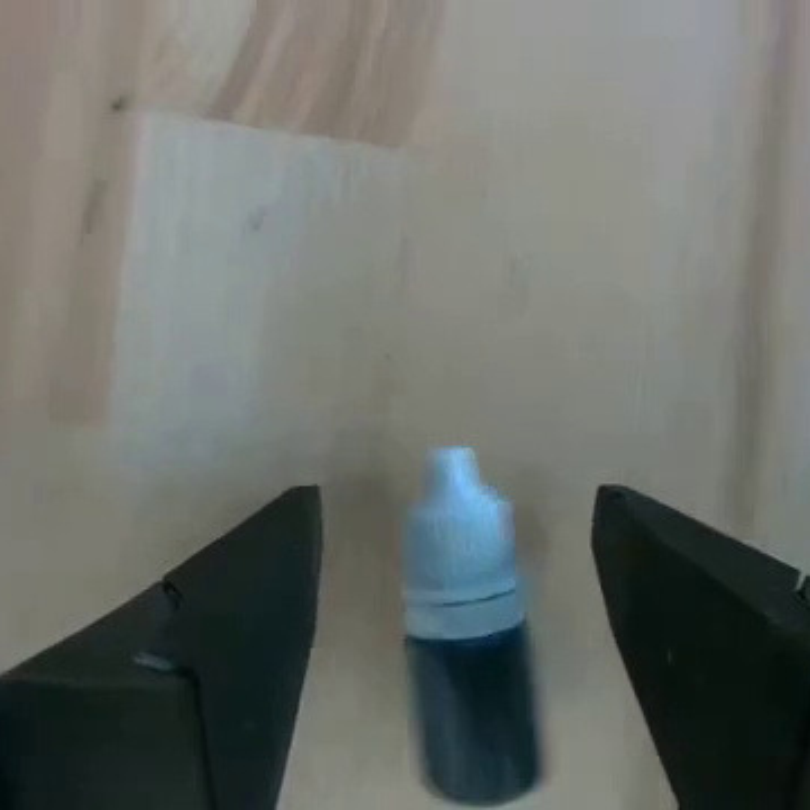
| the white cap at pixel (462, 631) in-plane fingertip correction (cm; positive means right and up) | (-0.3, -0.7) |
